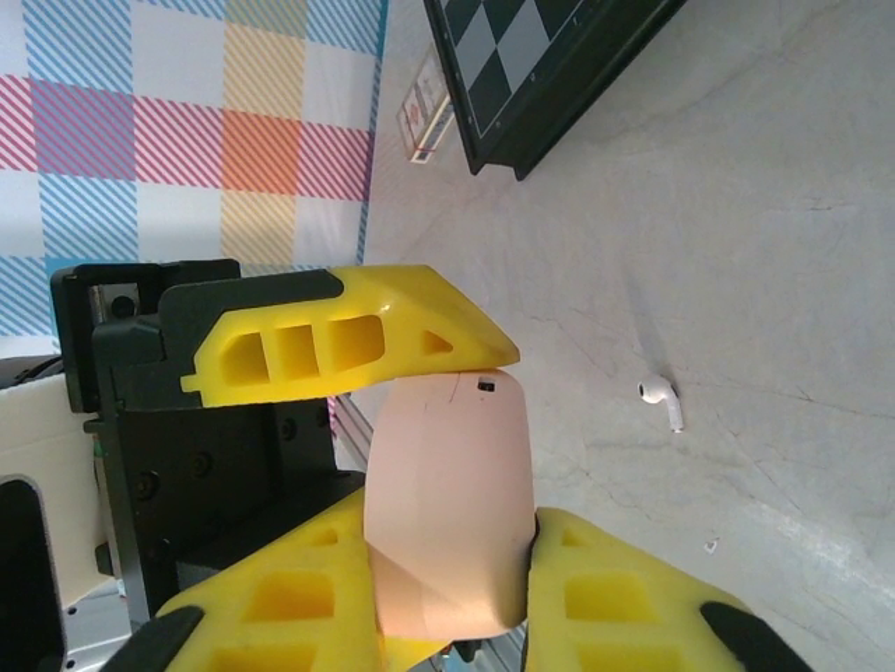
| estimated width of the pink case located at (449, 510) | 26 millimeters. |
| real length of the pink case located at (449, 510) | 42 millimeters. |
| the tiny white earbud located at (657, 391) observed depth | 290 millimeters. |
